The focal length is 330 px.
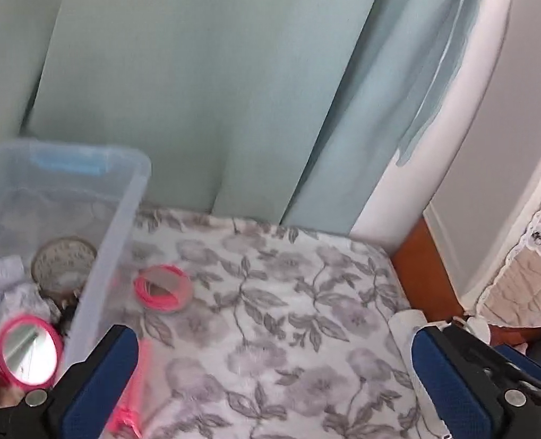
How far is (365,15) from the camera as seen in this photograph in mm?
288

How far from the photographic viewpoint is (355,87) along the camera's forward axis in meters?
0.37

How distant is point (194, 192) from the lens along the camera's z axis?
0.47 m

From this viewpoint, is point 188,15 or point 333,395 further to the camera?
point 333,395

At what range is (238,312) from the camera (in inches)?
15.34

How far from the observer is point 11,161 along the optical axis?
0.28 metres

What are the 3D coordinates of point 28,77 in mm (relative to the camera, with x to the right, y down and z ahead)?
(-289, -175, 284)

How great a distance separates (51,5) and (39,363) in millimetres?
368

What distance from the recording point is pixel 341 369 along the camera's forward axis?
35.6 centimetres

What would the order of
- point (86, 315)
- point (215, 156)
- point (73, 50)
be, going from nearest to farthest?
point (86, 315)
point (73, 50)
point (215, 156)

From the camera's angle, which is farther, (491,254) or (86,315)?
(491,254)

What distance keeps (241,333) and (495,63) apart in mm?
514

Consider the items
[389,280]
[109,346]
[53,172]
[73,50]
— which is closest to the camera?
[109,346]

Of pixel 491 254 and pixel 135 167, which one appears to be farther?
pixel 491 254

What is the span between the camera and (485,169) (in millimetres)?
362

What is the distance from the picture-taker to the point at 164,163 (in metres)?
0.42

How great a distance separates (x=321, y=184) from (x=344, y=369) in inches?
10.05

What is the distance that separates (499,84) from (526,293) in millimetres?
293

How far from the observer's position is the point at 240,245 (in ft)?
1.58

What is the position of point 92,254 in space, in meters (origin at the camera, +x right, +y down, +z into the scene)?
(-0.207, 0.038, 0.336)

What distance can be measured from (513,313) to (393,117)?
0.33 m

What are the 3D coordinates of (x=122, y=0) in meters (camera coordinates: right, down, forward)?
(-0.147, -0.222, 0.247)

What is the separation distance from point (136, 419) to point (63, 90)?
36.0 centimetres
